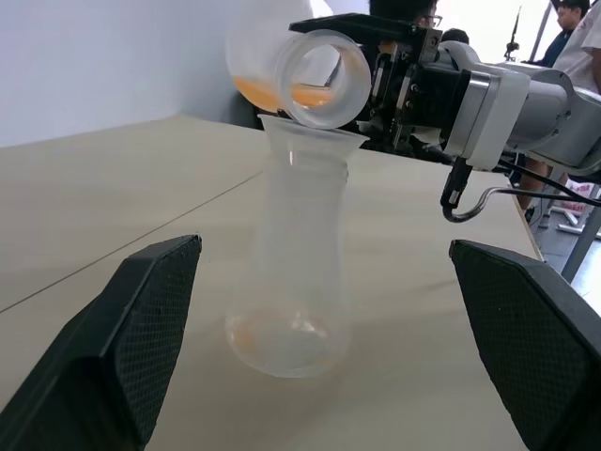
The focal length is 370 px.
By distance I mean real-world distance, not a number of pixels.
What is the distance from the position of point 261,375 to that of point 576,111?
10.96 inches

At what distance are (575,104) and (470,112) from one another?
0.103m

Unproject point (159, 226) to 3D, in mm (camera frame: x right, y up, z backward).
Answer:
(-156, 0, -411)

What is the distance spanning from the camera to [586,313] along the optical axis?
0.205ft

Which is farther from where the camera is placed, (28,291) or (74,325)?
(28,291)

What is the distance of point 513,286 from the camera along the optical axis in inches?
2.91

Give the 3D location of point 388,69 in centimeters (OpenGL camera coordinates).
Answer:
(4.9, 8.8, -20.4)

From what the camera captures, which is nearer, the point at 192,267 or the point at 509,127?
the point at 192,267

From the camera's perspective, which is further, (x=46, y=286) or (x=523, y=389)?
(x=46, y=286)

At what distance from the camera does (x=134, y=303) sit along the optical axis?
64 mm

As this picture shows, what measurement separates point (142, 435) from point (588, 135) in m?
0.321

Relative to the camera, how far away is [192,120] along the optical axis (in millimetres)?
872

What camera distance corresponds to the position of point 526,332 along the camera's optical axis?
70mm

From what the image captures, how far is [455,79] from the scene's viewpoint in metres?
0.200

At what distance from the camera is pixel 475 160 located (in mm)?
217

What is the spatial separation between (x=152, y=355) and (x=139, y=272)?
1.6cm

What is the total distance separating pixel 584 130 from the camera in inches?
10.11
